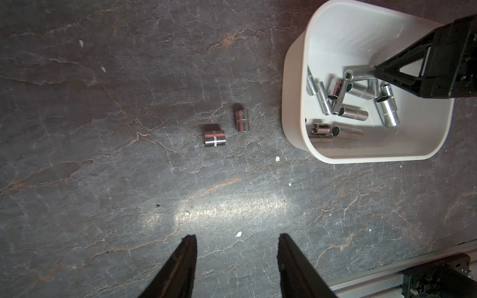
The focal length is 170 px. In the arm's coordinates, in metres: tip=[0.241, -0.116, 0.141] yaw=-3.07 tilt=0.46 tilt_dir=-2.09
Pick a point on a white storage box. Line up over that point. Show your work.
White storage box: pixel (355, 33)
Going straight down, the gripper lands at: (210, 178)
Gap right in the picture ≈ 0.193 m
Gap up in the picture ≈ 0.182 m
Picture right, in the arm's axes = (cos(yaw), sin(yaw)) = (cos(-3.07), sin(-3.07)) = (-0.997, -0.072)
Picture up, in the arm's axes = (-sin(yaw), cos(yaw)) = (0.072, -0.997)
Move = gap right · picture right + gap up · picture up = 0.193 · (-0.997, -0.072) + 0.182 · (0.072, -0.997) = (-0.179, -0.195) m
Goal = tip + move = (0.241, -0.116) + (-0.179, -0.195) = (0.062, -0.311) m
Distance to move = √((-0.179)² + (-0.195)²) = 0.265 m
Lined up before the move (within 0.02 m)? 0.265 ≥ 0.02, so no
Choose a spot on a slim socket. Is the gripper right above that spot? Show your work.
Slim socket: pixel (350, 113)
Going straight down, the gripper lands at: (210, 178)
Gap right in the picture ≈ 0.214 m
Gap up in the picture ≈ 0.084 m
Picture right, in the arm's axes = (cos(yaw), sin(yaw)) = (cos(-3.07), sin(-3.07)) = (-0.997, -0.072)
Picture up, in the arm's axes = (-sin(yaw), cos(yaw)) = (0.072, -0.997)
Move = gap right · picture right + gap up · picture up = 0.214 · (-0.997, -0.072) + 0.084 · (0.072, -0.997) = (-0.207, -0.099) m
Goal = tip + move = (0.241, -0.116) + (-0.207, -0.099) = (0.034, -0.215) m
Distance to move = √((-0.207)² + (-0.099)²) = 0.229 m
Lined up (within 0.02 m)? 0.229 ≥ 0.02, so no
